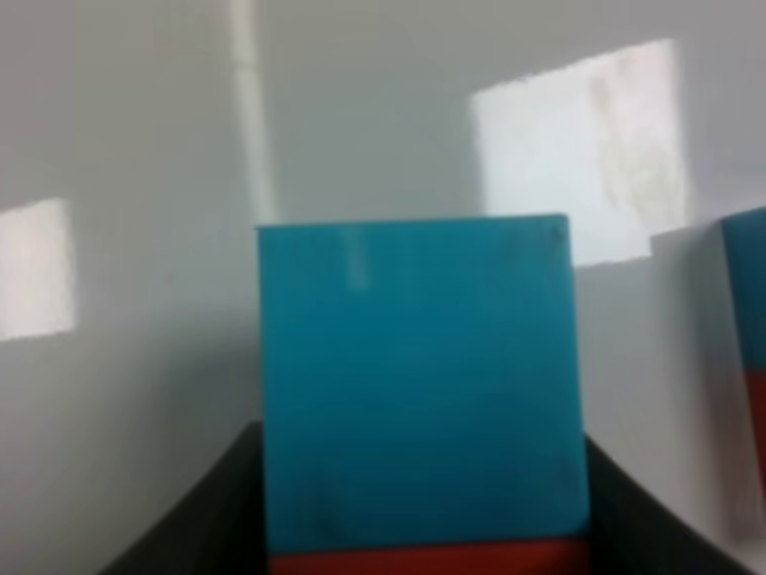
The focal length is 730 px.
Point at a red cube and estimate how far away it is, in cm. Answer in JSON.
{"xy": [431, 558], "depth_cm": 10.2}
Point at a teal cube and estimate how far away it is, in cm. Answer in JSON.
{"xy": [419, 383], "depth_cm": 10.4}
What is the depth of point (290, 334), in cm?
10.4
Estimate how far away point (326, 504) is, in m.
0.102
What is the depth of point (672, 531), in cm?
9.5
